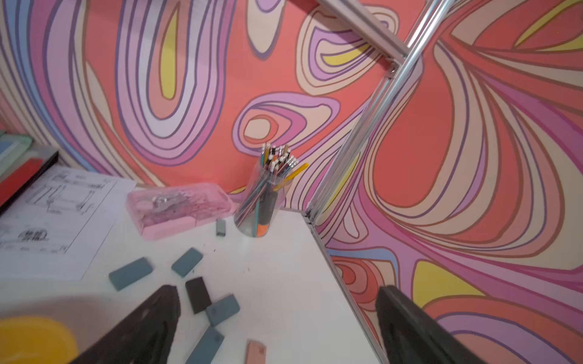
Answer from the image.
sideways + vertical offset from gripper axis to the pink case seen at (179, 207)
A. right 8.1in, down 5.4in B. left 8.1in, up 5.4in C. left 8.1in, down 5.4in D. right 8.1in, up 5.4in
C. left 8.1in, down 5.4in
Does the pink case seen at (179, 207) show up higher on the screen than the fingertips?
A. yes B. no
A. yes
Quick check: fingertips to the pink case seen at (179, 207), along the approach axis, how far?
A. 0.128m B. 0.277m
B. 0.277m
